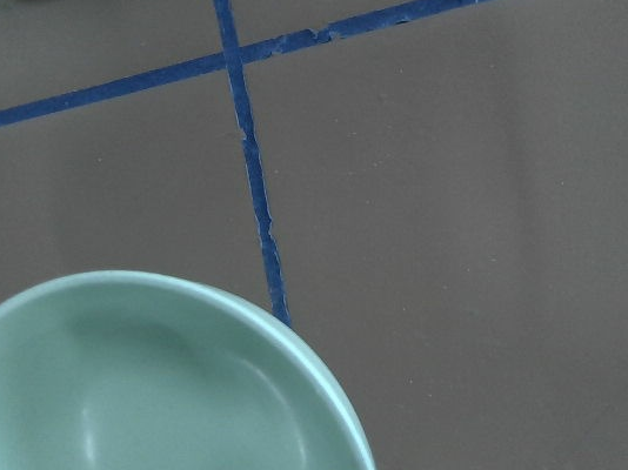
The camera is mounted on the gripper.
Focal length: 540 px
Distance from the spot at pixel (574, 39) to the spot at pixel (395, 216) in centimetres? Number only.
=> 13
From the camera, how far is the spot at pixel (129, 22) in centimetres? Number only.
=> 33
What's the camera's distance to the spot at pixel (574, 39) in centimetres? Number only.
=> 27
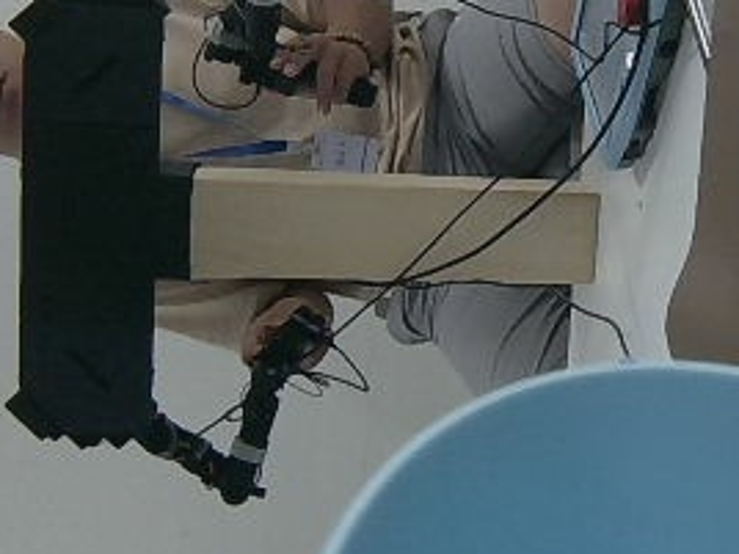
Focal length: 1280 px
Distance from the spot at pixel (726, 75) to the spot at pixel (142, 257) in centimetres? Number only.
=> 73
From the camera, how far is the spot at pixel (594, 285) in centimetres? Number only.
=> 126
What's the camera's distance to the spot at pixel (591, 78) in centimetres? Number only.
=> 118
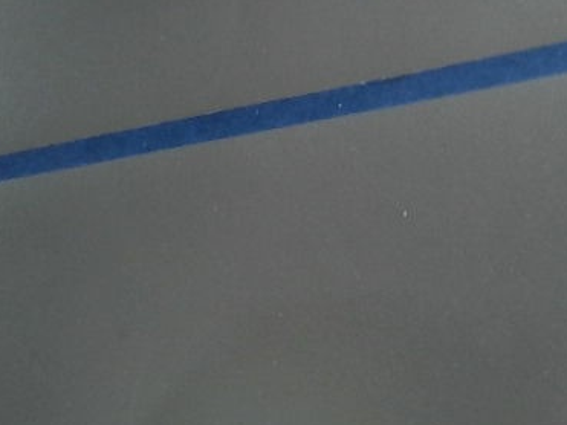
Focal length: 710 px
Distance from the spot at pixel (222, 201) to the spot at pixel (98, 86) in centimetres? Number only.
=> 7
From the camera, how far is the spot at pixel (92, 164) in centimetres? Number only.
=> 26
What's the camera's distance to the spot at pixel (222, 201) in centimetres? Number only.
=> 24
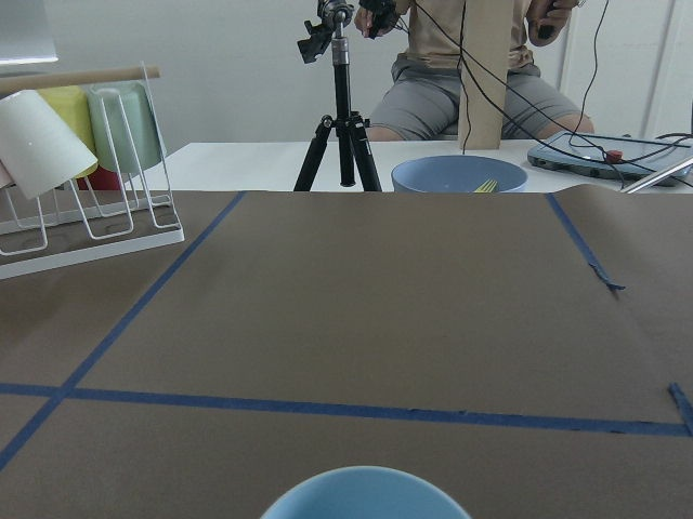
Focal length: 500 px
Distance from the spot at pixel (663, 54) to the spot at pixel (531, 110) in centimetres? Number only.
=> 136
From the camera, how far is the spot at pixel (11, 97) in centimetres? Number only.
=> 45
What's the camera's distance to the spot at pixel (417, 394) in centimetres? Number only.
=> 33
